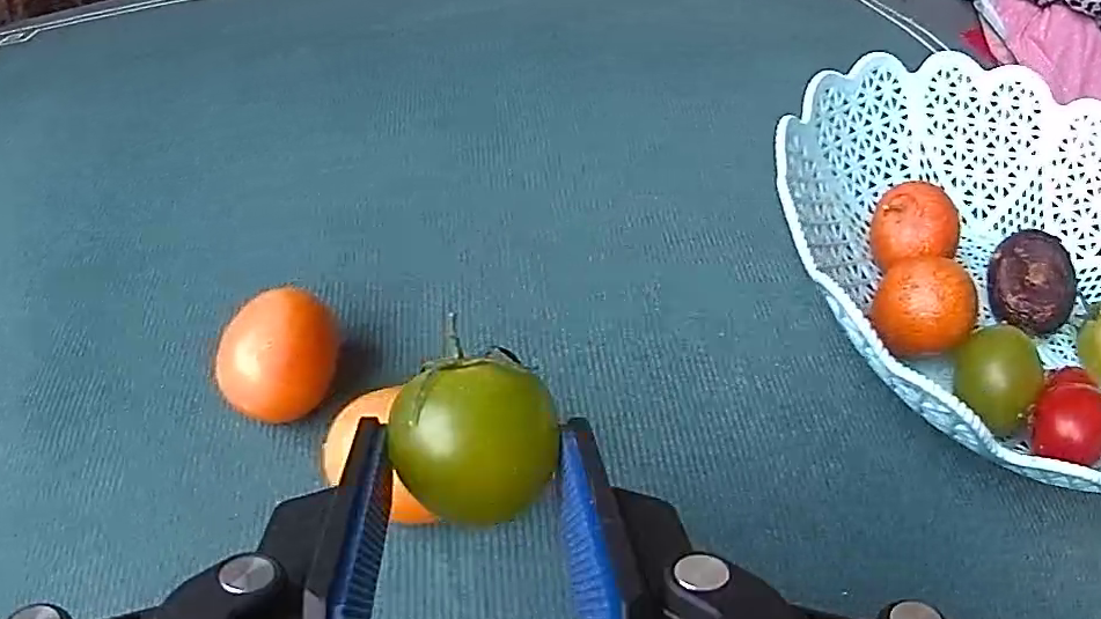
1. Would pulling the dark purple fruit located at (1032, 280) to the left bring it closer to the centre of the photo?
Yes
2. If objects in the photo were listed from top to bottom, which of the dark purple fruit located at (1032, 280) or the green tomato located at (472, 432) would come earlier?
The dark purple fruit
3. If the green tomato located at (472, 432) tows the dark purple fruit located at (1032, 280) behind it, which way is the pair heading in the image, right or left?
Left
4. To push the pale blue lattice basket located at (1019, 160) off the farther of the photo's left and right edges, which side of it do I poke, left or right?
Right
